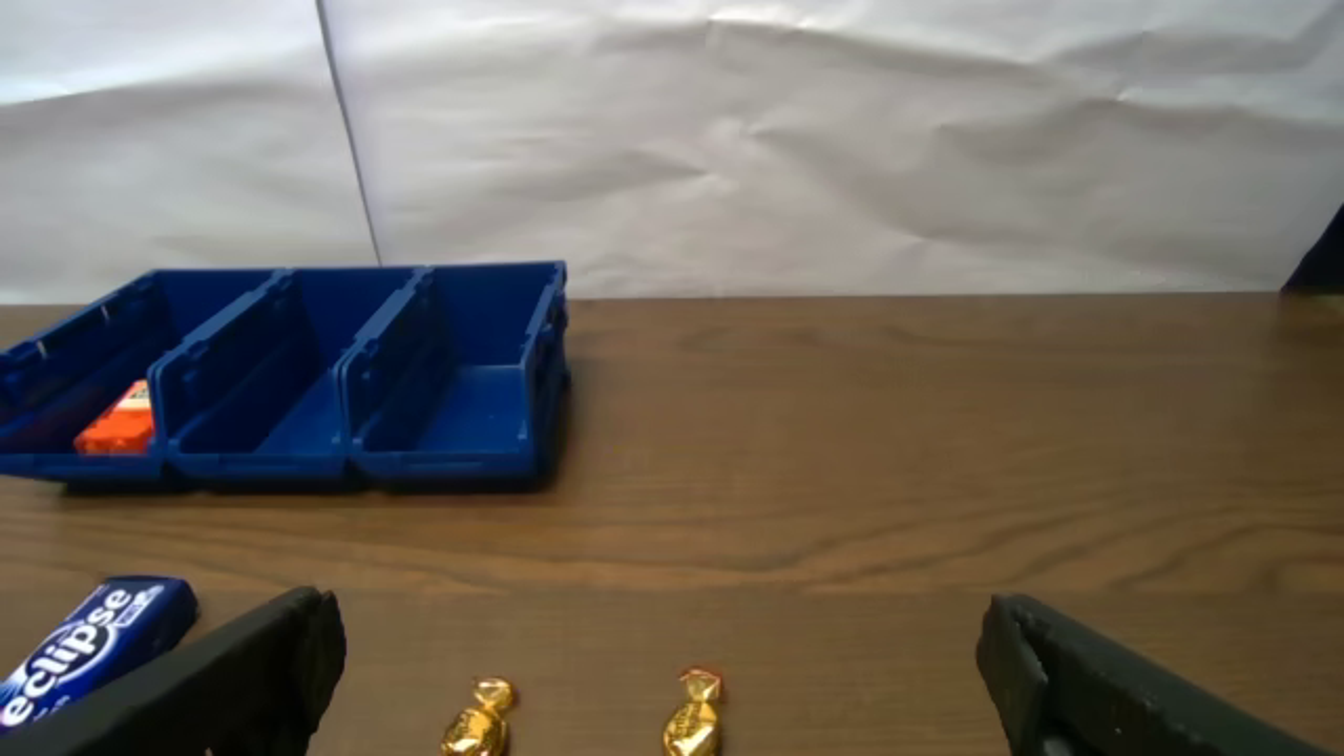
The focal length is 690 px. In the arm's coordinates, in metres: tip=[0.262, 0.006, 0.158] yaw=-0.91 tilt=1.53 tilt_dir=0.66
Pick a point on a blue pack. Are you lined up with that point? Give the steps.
Blue pack: at (85, 641)
Going straight down, the gripper lands: below the image
Offset right in the image: about -0.241 m
Offset up in the image: about 0.109 m
Image right, in the arm's axes = (cos(yaw), sin(yaw)) = (cos(-0.91), sin(-0.91)) = (0.614, -0.790)
Image up, in the arm's axes = (-sin(yaw), cos(yaw)) = (0.790, 0.614)
Move = offset right * image right + offset up * image up = -0.241 * (0.614, -0.790) + 0.109 * (0.790, 0.614) = (-0.062, 0.257) m
Target = tip + move = (0.262, 0.006) + (-0.062, 0.257) = (0.200, 0.263) m
Distance to move = sqrt((-0.062)^2 + 0.257^2) = 0.264 m
Lined up (within 0.02 m)? 0.264 >= 0.02, so no
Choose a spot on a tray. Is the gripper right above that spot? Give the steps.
Tray: at (463, 389)
Going straight down, the gripper lands: below the image
Offset right in the image: about -0.158 m
Offset up in the image: about 0.346 m
Image right, in the arm's axes = (cos(yaw), sin(yaw)) = (cos(-0.91), sin(-0.91)) = (0.614, -0.790)
Image up, in the arm's axes = (-sin(yaw), cos(yaw)) = (0.790, 0.614)
Move = offset right * image right + offset up * image up = -0.158 * (0.614, -0.790) + 0.346 * (0.790, 0.614) = (0.176, 0.337) m
Target = tip + move = (0.262, 0.006) + (0.176, 0.337) = (0.438, 0.343) m
Distance to move = sqrt(0.176^2 + 0.337^2) = 0.380 m
Lined up (within 0.02 m)? 0.380 >= 0.02, so no
